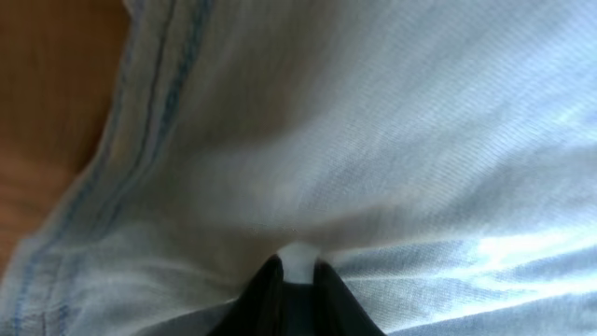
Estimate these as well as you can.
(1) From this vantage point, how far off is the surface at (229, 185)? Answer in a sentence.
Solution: Its depth is about 8.1 centimeters.
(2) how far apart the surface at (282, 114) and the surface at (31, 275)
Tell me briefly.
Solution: Approximately 8.9 centimeters.
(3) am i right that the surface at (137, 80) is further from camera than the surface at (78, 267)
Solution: no
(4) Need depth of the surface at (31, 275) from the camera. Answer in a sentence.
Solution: The surface at (31, 275) sits about 8.9 centimeters away.
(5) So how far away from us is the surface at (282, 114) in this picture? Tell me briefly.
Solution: About 7.3 centimeters from the camera.
